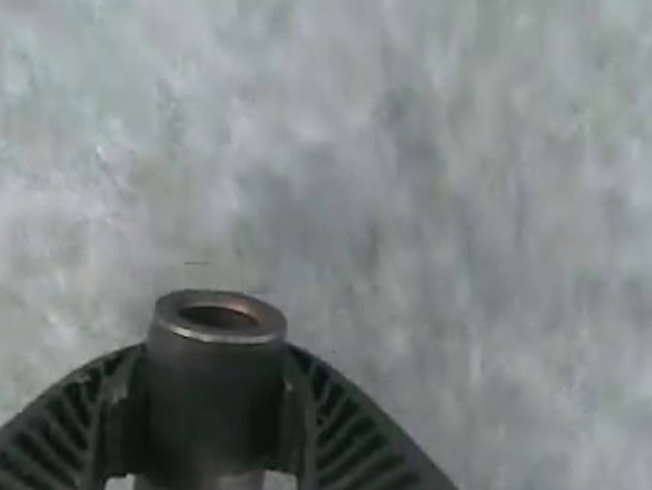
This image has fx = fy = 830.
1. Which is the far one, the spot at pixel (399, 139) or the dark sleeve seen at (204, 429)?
The spot at pixel (399, 139)
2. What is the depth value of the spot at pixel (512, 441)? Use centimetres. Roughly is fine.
Roughly 14 centimeters
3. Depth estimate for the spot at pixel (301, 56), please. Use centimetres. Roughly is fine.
Roughly 13 centimeters
